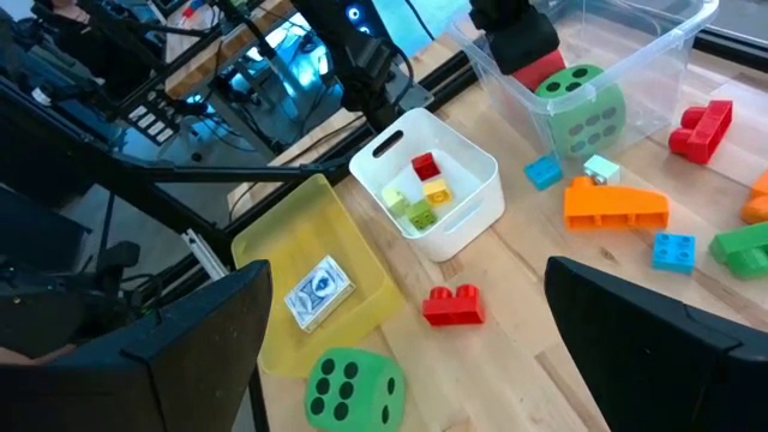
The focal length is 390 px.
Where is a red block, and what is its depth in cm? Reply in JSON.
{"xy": [694, 138], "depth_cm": 40.5}
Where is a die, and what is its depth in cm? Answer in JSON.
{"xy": [585, 126], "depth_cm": 42.0}
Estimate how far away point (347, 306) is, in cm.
53.1
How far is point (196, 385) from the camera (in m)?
0.070
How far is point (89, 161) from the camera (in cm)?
50.1
